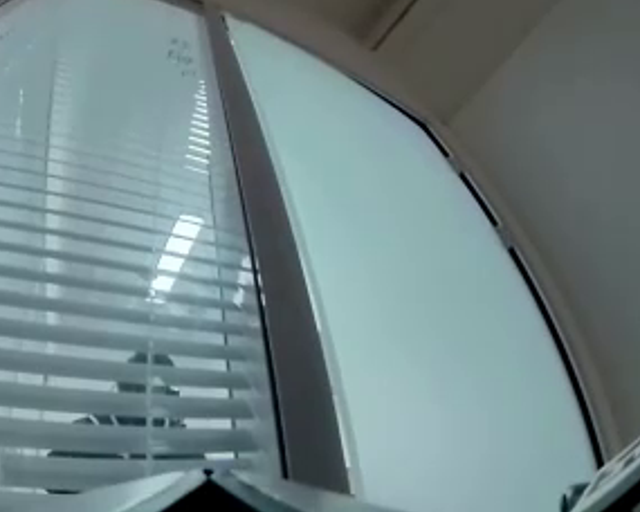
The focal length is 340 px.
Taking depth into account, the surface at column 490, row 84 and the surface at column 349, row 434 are 169.7 cm apart.
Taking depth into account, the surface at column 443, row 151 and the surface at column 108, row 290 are 132.8 cm apart.
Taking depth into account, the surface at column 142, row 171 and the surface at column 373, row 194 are 39.8 cm apart.
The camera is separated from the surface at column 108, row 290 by 20.5 cm.
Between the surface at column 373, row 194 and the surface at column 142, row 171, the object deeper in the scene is the surface at column 373, row 194.
